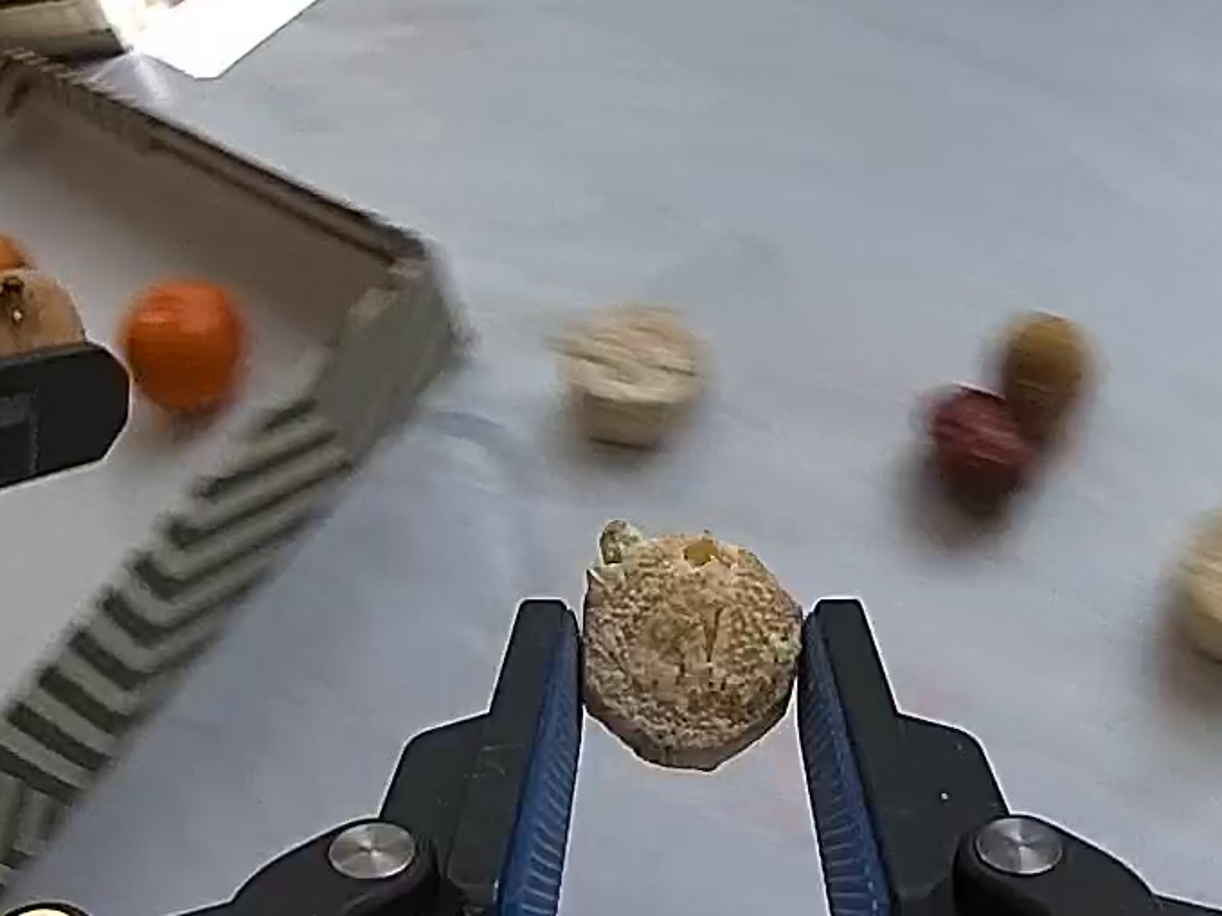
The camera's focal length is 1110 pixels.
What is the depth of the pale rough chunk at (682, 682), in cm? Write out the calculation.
Actual size ≈ 2.6 cm
Opposite edges: (670, 769), (704, 532)
Size in the image = √((704 − 670)² + (769 − 532)²) = 239 px
Distance from the camera = focal length × actual size / size in the image = 1110 × 2.6 / 239 = 12.1 cm
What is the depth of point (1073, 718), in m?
0.192
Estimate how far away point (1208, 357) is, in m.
0.235
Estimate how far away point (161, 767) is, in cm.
20.8
